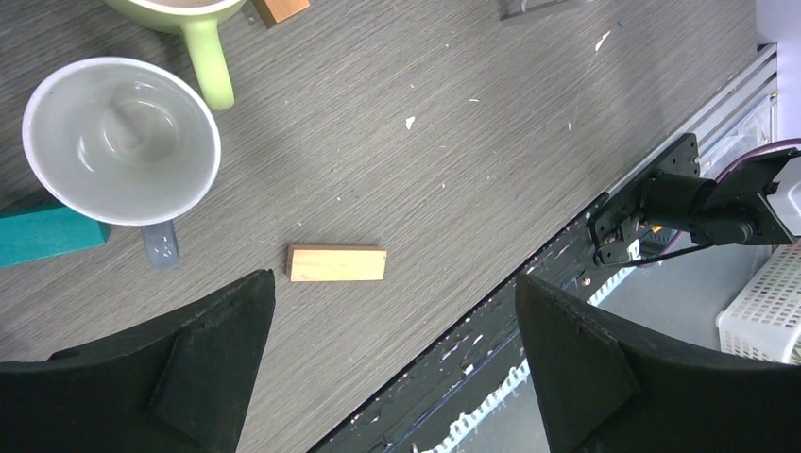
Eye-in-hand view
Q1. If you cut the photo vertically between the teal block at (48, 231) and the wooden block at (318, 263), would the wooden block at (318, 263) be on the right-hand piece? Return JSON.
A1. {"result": "yes"}

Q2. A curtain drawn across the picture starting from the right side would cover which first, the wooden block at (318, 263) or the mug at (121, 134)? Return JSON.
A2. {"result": "the wooden block"}

